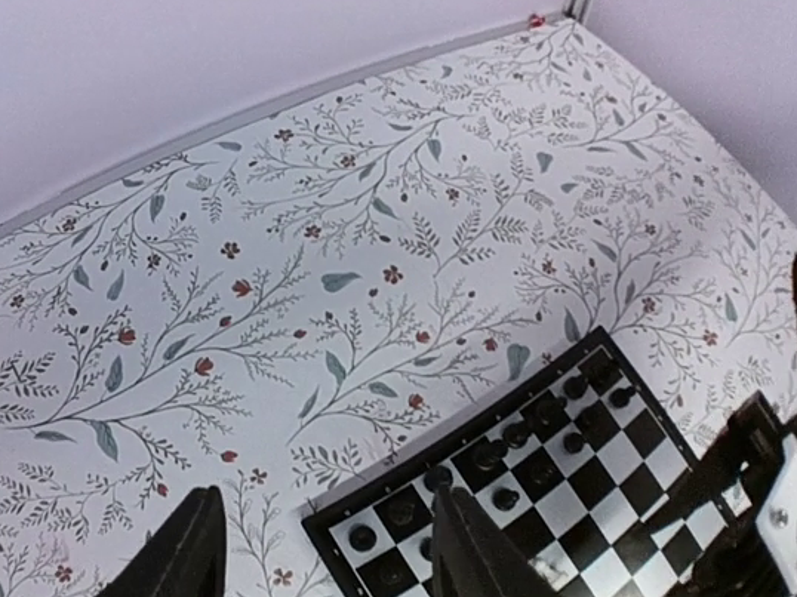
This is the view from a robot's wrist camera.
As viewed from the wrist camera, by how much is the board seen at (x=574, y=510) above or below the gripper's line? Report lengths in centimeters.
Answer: 20.3 centimeters down in the tool frame.
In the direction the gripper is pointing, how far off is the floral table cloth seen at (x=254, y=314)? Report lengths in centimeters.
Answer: Roughly 28.3 centimeters ahead of the tips.
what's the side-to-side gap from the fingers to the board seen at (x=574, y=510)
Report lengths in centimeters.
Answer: Probably 17.3 centimeters right.
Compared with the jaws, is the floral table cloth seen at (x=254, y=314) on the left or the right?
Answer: My answer: left.
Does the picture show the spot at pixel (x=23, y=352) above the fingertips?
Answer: Yes.
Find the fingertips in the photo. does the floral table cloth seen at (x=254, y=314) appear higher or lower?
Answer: In the photo, the floral table cloth seen at (x=254, y=314) appears higher than the fingertips.
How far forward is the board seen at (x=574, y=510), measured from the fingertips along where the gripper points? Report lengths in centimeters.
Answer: 12.9 centimeters in the pointing direction.
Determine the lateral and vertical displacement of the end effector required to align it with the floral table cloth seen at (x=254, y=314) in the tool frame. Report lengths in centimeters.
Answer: It's 6.1 centimeters left and 13.0 centimeters down.
